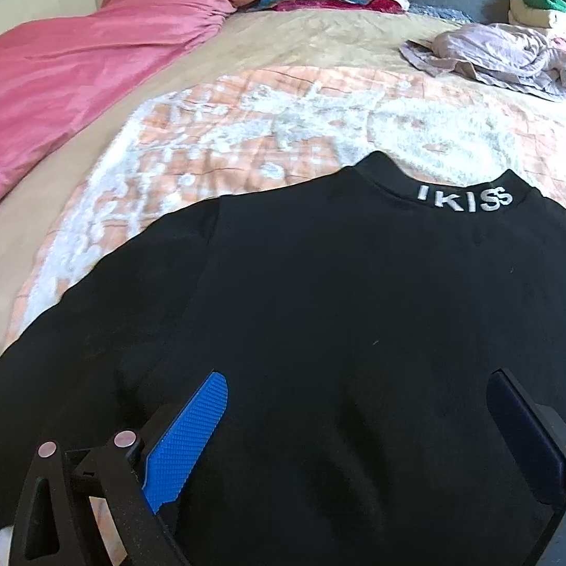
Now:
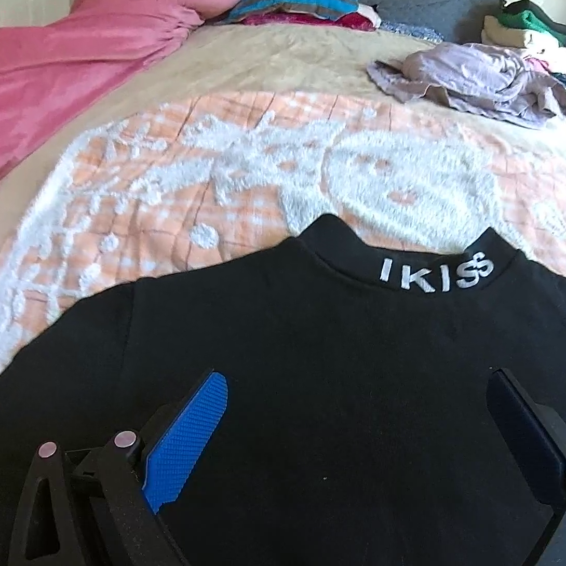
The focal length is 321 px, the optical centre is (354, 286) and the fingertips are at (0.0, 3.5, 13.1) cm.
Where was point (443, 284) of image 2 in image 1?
[470, 205]
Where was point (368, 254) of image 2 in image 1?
[409, 181]
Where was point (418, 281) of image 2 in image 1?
[449, 202]
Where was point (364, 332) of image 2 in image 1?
[407, 233]
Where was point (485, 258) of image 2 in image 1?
[505, 192]
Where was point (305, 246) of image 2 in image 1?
[359, 171]
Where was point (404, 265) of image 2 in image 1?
[437, 190]
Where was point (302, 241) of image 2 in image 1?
[356, 168]
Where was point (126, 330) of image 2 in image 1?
[211, 229]
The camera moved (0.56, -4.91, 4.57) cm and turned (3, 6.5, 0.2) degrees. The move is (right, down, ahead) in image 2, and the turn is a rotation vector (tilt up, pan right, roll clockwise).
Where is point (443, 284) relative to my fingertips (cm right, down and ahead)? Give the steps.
In image 1: (470, 205)
Lens distortion: too large to triangulate
Depth by eye ≈ 19.9 cm
Right of the camera ≈ 5.7 cm
Down from the camera ≈ -0.1 cm
Offset = (right, down, depth) − fingertips = (5.7, -0.1, 19.9) − (0.0, 3.5, 13.1) = (5.7, -3.6, 6.8) cm
Between the fingers? no
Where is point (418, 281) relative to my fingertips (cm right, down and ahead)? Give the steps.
In image 1: (449, 202)
Lens distortion: too large to triangulate
Depth by eye ≈ 19.7 cm
Right of the camera = (x − centre x) × depth / focal length = (418 − 354) × 19.7 / 321 = 3.9 cm
Down from the camera = (y − centre y) × depth / focal length = (281 − 286) × 19.7 / 321 = -0.3 cm
Offset = (right, down, depth) − fingertips = (3.9, -0.3, 19.7) − (0.0, 3.5, 13.1) = (3.9, -3.8, 6.6) cm
Between the fingers? no
